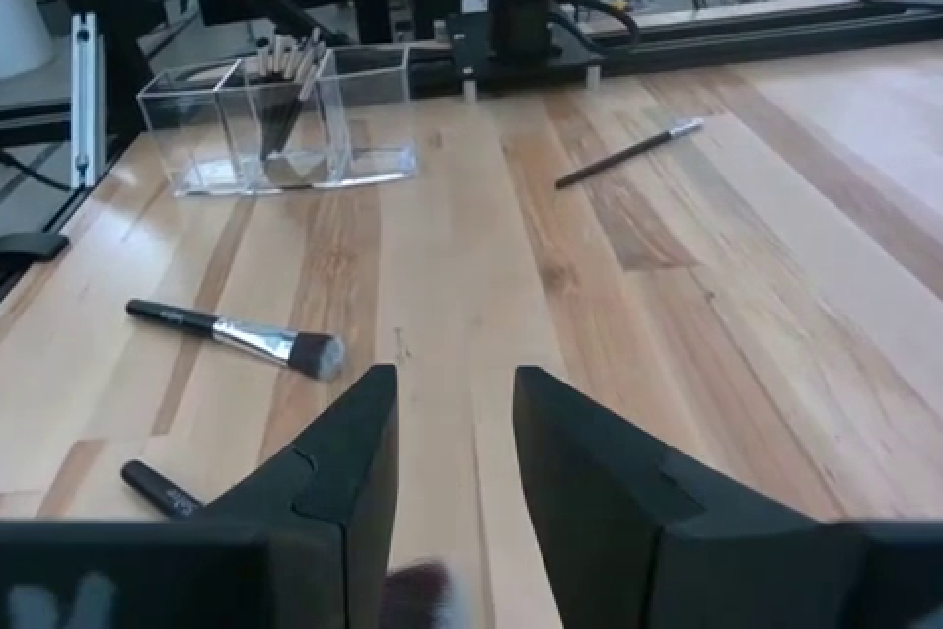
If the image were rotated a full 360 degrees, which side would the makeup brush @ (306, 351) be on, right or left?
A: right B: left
B
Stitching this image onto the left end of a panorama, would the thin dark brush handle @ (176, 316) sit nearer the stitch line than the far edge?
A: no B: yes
A
